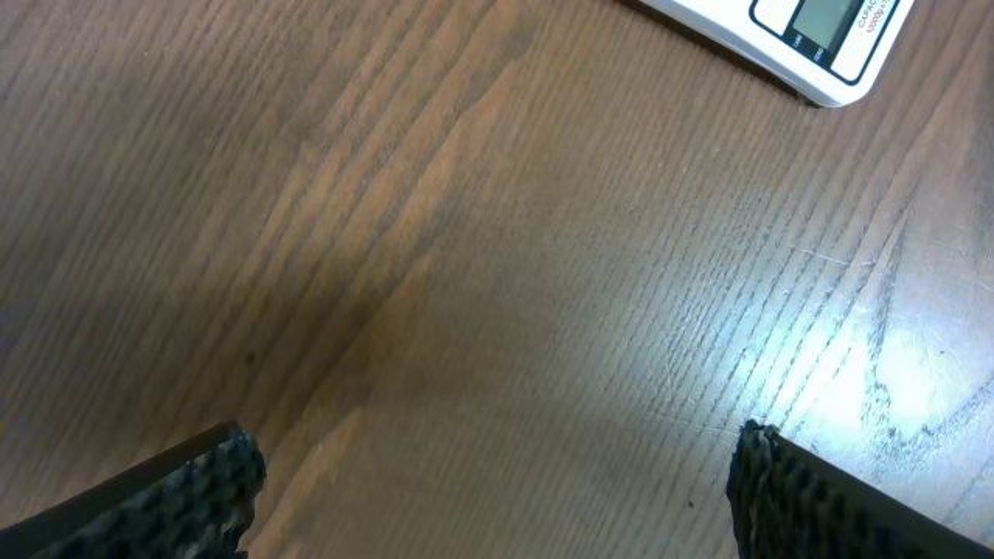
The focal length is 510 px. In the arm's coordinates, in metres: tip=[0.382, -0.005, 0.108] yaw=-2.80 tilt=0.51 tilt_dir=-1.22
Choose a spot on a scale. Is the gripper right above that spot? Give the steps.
Scale: at (819, 41)
Where the gripper would land: (498, 375)
Error right in the picture ~ 0.128 m
Error up in the picture ~ 0.136 m
Picture right, in the arm's axes = (cos(yaw), sin(yaw)) = (cos(-2.80), sin(-2.80)) = (-0.942, -0.335)
Picture up, in the arm's axes = (-sin(yaw), cos(yaw)) = (0.335, -0.942)
Move = error right * picture right + error up * picture up = 0.128 * (-0.942, -0.335) + 0.136 * (0.335, -0.942) = (-0.075, -0.171) m
Goal = tip + move = (0.382, -0.005) + (-0.075, -0.171) = (0.307, -0.176) m
Distance to move = sqrt((-0.075)**2 + (-0.171)**2) = 0.187 m
Lined up (within 0.02 m)? 0.187 >= 0.02, so no
